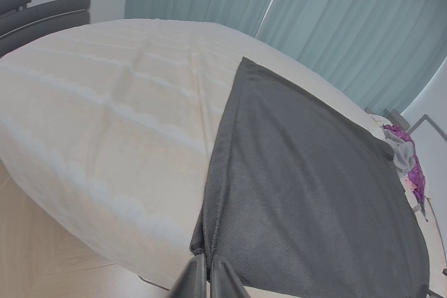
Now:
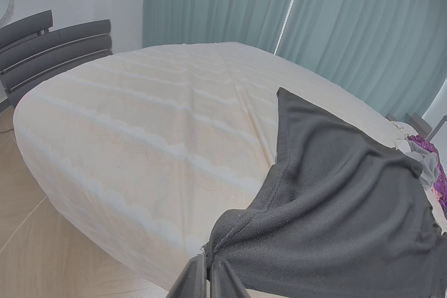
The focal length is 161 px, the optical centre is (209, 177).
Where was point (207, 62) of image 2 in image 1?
[172, 33]
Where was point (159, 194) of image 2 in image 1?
[73, 137]
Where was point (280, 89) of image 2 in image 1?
[243, 59]
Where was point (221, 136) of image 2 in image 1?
[155, 89]
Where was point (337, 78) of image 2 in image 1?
[318, 67]
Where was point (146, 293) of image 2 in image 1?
[105, 271]
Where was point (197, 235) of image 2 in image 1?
[99, 177]
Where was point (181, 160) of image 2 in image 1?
[103, 108]
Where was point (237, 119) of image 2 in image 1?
[180, 77]
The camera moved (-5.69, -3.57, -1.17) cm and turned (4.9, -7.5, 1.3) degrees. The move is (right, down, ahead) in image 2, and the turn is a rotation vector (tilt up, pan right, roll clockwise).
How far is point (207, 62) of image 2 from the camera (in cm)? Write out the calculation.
In image 1: (172, 33)
Lens distortion: too large to triangulate
Depth ≈ 40.0 cm
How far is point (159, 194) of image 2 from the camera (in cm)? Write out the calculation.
In image 1: (73, 137)
Lens distortion: too large to triangulate
Depth ≈ 13.7 cm
